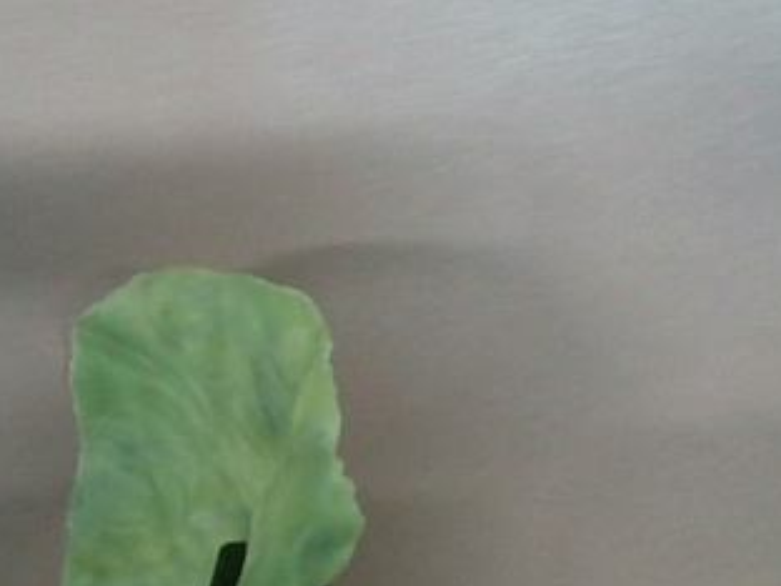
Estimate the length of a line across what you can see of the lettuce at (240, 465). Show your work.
True size ~ 4.0 cm
Edges: (82, 459), (342, 470)
Size in pixels = sqrt((342 - 82)**2 + (470 - 459)**2) = 260 px
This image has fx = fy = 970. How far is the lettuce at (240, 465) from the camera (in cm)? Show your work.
Depth = focal length * true size / size in pixels = 970 * 4.0 / 260 = 14.9 cm
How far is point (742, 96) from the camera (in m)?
0.186
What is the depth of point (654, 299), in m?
0.192
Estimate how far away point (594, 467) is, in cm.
19.8
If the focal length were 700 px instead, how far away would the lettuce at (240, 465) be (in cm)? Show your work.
Depth = focal length * true size / size in pixels = 700 * 4.0 / 260 = 10.8 cm
